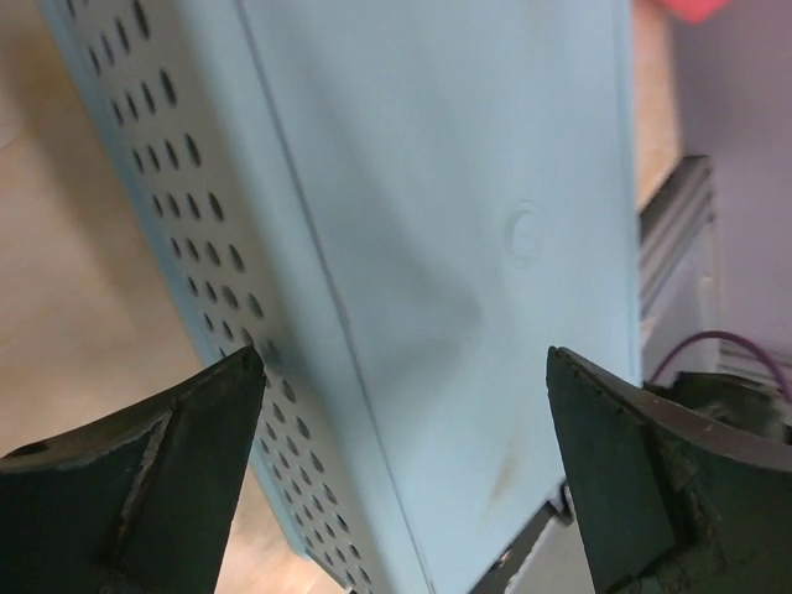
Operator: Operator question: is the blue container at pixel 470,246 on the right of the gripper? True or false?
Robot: True
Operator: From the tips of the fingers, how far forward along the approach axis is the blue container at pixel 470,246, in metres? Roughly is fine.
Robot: 0.03
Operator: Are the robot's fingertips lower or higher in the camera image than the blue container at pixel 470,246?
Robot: Lower
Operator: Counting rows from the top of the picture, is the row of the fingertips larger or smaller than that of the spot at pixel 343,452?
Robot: Smaller
